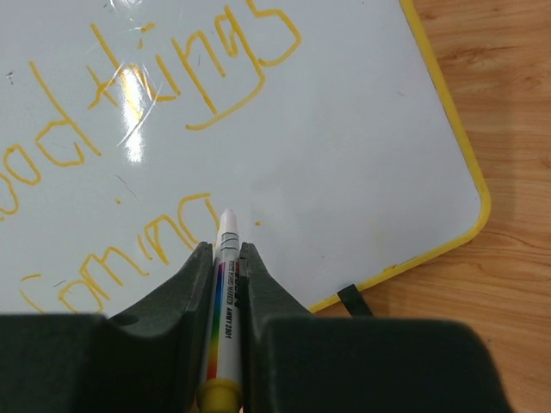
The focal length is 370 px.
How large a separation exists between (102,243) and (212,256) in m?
0.141

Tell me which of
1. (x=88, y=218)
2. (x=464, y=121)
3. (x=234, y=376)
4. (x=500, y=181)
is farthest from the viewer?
(x=464, y=121)

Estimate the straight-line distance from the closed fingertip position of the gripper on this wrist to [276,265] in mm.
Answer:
102

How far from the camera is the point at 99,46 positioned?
0.641ft

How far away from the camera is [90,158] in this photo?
21.7 centimetres

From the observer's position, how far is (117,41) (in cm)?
19.5

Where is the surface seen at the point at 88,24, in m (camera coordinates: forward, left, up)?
(0.192, 0.102, 0.099)

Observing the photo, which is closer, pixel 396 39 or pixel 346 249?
pixel 396 39

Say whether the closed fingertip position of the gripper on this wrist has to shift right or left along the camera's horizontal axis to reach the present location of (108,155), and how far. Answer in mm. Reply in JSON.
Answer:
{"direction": "left", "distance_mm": 82}

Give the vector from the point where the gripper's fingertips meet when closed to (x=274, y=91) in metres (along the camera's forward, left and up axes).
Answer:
(0.060, -0.018, 0.083)

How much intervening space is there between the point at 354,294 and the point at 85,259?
0.181 m

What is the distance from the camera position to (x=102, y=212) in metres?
0.229

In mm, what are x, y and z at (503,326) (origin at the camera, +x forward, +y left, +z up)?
(239, -139, -74)

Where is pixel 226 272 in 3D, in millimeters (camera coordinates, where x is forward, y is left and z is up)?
(119, 16, -21)

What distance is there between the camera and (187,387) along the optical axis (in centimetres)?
7.4

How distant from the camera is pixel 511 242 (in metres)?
0.259

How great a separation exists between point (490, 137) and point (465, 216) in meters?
0.097

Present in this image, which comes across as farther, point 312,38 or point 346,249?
point 346,249

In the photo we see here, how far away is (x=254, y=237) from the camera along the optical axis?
23.8cm

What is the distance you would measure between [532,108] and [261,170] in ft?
0.729

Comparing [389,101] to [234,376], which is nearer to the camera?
[234,376]

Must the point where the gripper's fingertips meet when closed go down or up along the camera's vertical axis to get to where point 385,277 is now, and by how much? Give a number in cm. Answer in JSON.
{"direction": "down", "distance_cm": 2.8}

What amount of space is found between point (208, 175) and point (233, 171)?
0.015m

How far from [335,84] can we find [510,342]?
18.6 cm

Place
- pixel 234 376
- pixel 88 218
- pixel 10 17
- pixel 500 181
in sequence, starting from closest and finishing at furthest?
pixel 234 376 → pixel 10 17 → pixel 88 218 → pixel 500 181

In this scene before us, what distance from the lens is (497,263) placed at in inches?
10.08

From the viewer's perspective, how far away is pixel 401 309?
10.42 inches
